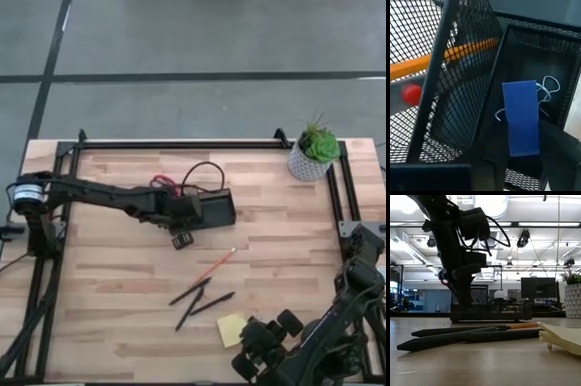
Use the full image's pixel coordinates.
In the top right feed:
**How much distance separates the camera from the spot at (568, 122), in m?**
0.139 m or so.

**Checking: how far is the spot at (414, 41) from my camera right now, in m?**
0.183 m.

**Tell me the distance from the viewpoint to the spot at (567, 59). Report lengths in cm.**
I'd say 14.3 cm.

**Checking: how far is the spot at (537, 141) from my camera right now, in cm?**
9.5 cm, roughly.

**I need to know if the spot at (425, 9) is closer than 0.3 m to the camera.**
yep

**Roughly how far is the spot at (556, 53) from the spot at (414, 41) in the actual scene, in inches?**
Approximately 5.5 in.

